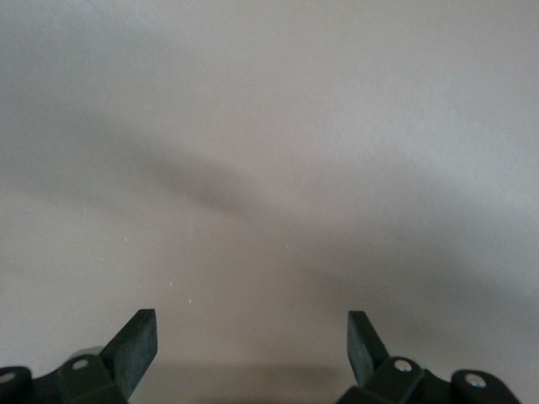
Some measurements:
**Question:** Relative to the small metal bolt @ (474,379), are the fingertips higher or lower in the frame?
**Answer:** higher

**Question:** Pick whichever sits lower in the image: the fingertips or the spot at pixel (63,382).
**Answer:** the spot at pixel (63,382)

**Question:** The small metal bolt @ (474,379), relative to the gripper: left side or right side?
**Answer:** right

